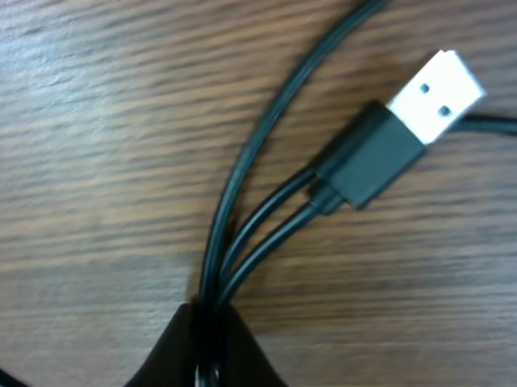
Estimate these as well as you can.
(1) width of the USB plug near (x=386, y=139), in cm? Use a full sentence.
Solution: The span of the USB plug near (x=386, y=139) from edge to edge is 1.5 centimetres.
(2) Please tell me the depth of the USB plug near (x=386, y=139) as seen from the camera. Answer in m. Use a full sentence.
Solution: The depth of the USB plug near (x=386, y=139) is 0.072 metres.
